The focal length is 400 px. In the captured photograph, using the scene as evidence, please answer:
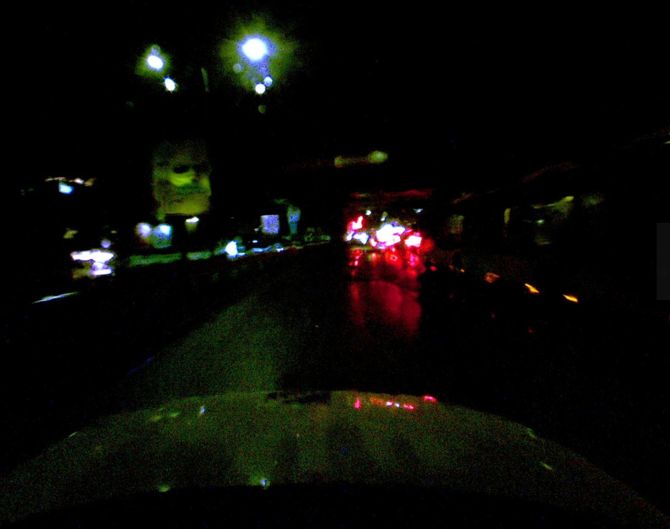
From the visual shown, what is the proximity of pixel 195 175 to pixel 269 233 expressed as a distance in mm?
14616

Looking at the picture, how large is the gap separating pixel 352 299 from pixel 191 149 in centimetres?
890

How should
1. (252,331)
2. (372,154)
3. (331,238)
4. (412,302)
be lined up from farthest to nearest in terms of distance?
(331,238)
(372,154)
(412,302)
(252,331)

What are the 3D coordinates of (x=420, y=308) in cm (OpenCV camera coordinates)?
(191, 97, 952)

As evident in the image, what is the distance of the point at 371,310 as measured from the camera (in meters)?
9.07

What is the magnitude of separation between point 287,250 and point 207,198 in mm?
14608

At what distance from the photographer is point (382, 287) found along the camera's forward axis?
13065 millimetres

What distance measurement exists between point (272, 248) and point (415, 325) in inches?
893

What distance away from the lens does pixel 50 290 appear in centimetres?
1034

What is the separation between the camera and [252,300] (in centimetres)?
1026

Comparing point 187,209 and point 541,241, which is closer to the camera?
point 541,241

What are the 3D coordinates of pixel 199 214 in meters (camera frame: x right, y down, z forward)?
(-5.25, -1.89, 15.06)

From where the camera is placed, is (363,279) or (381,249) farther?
(381,249)

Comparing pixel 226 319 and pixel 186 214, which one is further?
pixel 186 214

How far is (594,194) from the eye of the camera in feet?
23.2

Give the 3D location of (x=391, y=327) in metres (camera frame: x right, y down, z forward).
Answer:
(0.97, 1.08, 7.37)

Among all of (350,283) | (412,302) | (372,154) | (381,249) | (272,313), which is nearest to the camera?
(272,313)

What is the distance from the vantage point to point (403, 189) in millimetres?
31813

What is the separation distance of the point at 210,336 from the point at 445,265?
1164 centimetres

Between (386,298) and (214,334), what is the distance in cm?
523

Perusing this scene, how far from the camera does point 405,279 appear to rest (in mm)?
15749

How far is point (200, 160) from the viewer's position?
14864mm

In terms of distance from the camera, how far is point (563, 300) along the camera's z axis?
8353 millimetres
